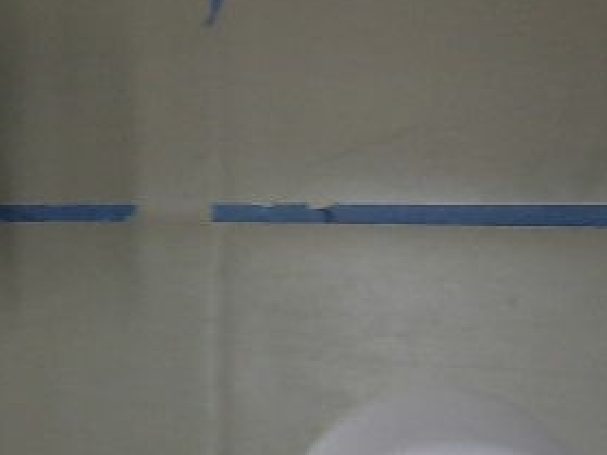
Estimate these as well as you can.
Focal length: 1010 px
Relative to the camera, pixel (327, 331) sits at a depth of 51.6 centimeters.
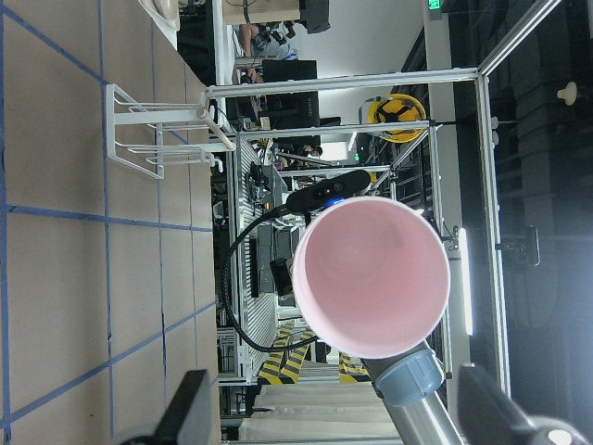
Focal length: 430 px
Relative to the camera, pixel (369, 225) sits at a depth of 33.0 centimeters.
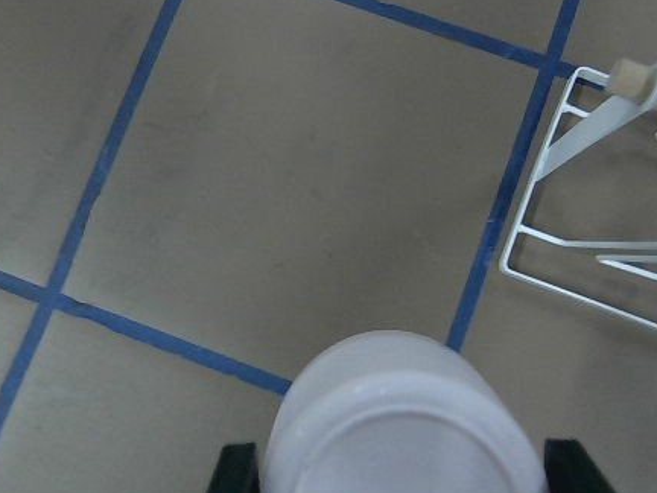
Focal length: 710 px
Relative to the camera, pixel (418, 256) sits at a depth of 42.4 centimeters.
